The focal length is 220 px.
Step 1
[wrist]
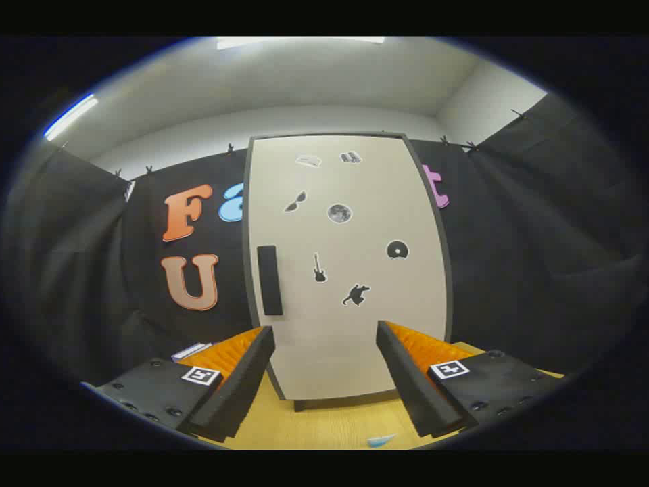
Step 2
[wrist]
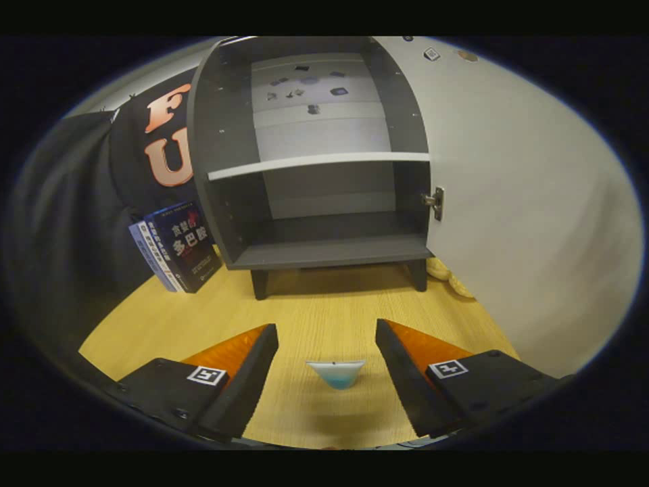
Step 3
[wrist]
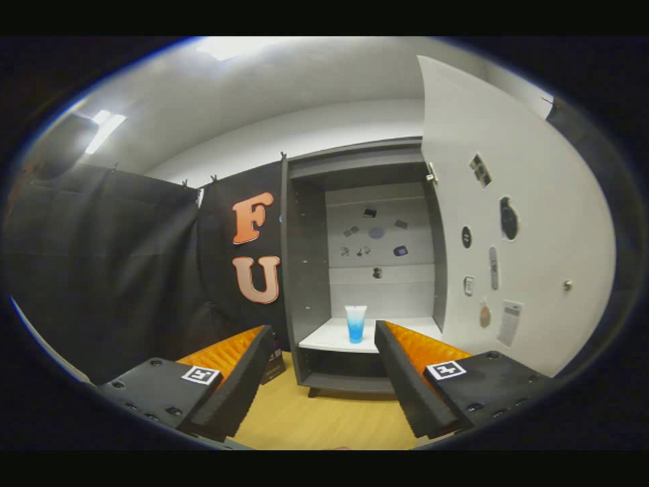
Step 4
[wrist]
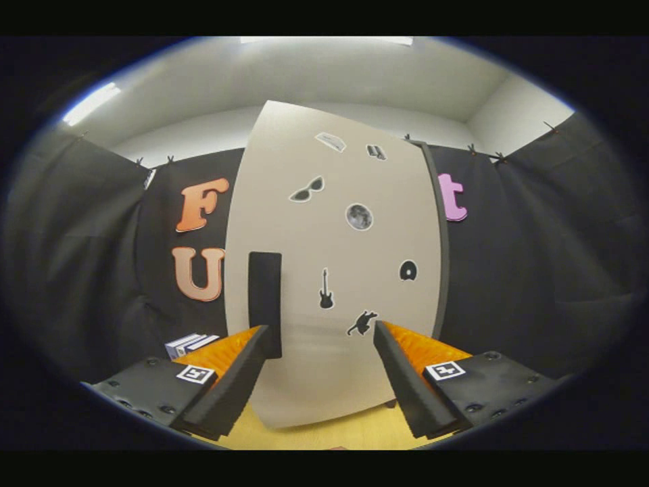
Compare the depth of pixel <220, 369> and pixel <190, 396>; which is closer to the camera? That's pixel <190, 396>.
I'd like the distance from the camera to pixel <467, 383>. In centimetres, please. It's about 5 centimeters away.
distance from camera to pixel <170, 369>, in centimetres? Estimated at 6 centimeters.
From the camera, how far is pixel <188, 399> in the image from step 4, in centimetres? 5 centimeters, roughly.
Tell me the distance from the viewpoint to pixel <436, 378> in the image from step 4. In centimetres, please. Estimated at 6 centimeters.
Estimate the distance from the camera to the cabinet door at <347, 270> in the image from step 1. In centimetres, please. Depth: 38 centimeters.
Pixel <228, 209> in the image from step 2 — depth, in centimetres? 37 centimeters from the camera.
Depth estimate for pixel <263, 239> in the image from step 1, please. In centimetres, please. 38 centimeters from the camera.
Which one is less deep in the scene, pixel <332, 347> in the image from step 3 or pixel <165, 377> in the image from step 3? Pixel <165, 377> in the image from step 3, I think.
